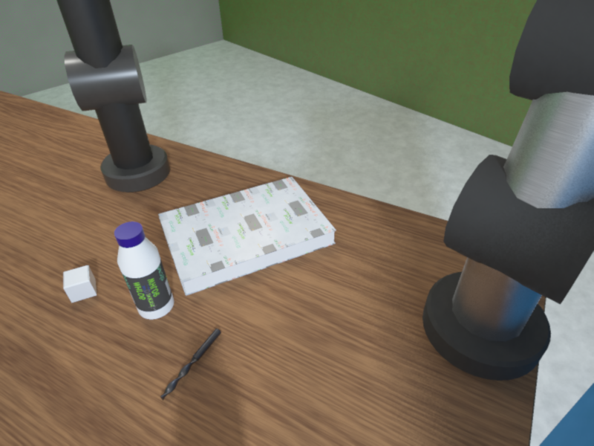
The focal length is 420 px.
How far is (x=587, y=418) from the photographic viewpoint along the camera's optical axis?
27.86 inches

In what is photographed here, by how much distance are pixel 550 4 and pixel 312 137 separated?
2356 millimetres

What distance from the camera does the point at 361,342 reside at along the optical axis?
1.640 feet

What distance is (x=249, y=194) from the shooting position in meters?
0.685

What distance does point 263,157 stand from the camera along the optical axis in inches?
96.81

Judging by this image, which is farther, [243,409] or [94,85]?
[94,85]

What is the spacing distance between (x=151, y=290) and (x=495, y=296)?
15.08 inches

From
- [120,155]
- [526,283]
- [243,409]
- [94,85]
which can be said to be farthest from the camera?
[120,155]

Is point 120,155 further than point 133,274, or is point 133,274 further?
point 120,155

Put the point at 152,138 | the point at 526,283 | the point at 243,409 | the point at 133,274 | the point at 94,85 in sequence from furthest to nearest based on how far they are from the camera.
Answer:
the point at 152,138
the point at 94,85
the point at 133,274
the point at 243,409
the point at 526,283

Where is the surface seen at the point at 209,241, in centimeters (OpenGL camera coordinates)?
(-12.6, -2.6, -60.0)

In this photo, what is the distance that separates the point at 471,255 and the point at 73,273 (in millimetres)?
488

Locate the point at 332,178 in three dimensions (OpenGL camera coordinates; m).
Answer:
(0.193, 0.242, -2.283)

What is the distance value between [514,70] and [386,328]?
31.6 cm

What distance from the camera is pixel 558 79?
31.9 centimetres

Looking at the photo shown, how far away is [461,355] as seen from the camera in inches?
17.85

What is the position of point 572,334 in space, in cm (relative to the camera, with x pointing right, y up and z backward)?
(99.4, -40.4, -150.6)

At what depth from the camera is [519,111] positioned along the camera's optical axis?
238.1cm

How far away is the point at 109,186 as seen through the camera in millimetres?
745

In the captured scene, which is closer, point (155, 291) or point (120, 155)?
point (155, 291)

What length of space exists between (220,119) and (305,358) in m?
2.572

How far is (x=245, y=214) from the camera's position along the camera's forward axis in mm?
645

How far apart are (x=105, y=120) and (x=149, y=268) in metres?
0.325
